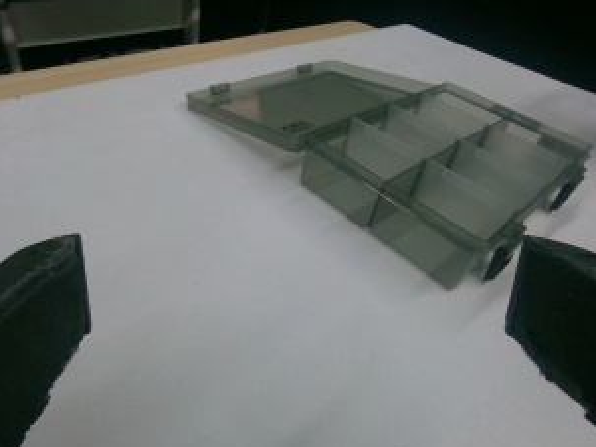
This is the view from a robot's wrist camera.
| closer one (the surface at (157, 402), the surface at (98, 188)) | The surface at (157, 402). |
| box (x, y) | (422, 163) |
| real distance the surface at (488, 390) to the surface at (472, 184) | 4.8 in. |
